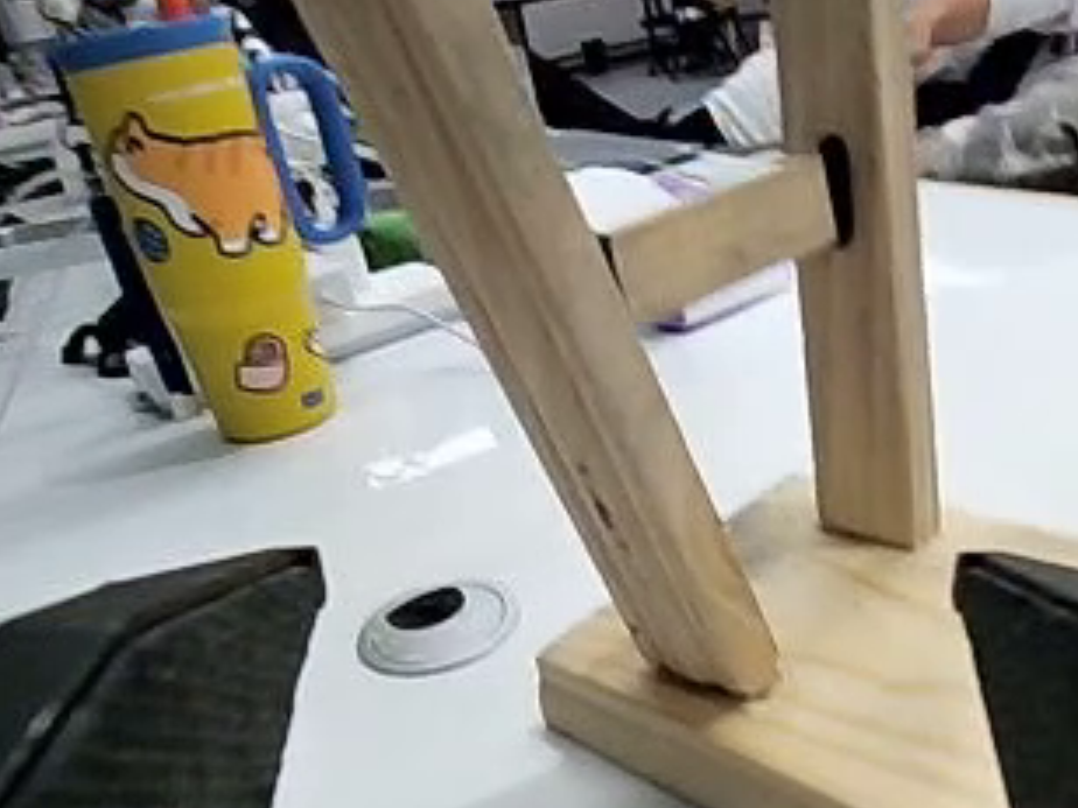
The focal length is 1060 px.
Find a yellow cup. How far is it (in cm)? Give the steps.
Pixel: (218, 222)
Opposite edges: (175, 22), (332, 411)
Span in pixels = sqrt((332 - 175)^2 + (411 - 22)^2) = 419 px
Real span ≈ 20.7 cm
Depth = focal length * real span / span in pixels = 1060 * 20.7 / 419 = 52.4 cm
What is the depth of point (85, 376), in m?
0.773
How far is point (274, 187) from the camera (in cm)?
55.6
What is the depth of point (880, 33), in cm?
27.1
